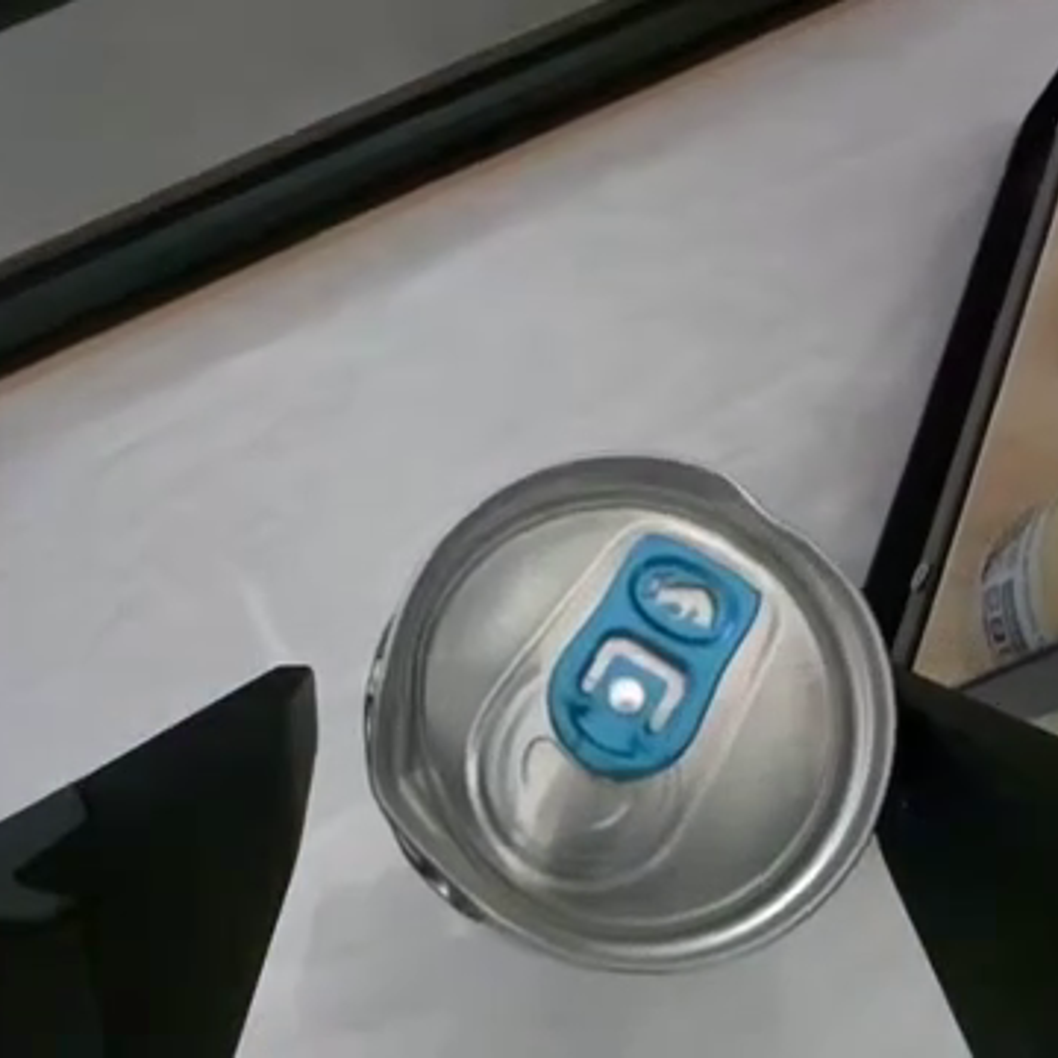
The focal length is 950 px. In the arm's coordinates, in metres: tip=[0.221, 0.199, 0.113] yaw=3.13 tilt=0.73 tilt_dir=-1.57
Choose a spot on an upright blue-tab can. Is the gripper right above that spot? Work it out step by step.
Upright blue-tab can: at (633, 706)
Spot straight below the gripper: (575, 703)
Error right in the image ≈ 0.003 m
Error up in the image ≈ -0.005 m
Image right, in the arm's axes = (cos(yaw), sin(yaw)) = (cos(3.13), sin(3.13)) = (-1.000, 0.012)
Image up, in the arm's axes = (-sin(yaw), cos(yaw)) = (-0.012, -1.000)
Move = error right × image right + error up × image up = 0.003 × (-1.000, 0.012) + (-0.005) × (-0.012, -1.000) = (-0.003, 0.005) m
Target = tip + move = (0.221, 0.199) + (-0.003, 0.005) = (0.218, 0.204) m
Distance to move = √((-0.003)² + 0.005²) = 0.006 m
Lined up (within 0.02 m)? 0.006 < 0.02, so yes
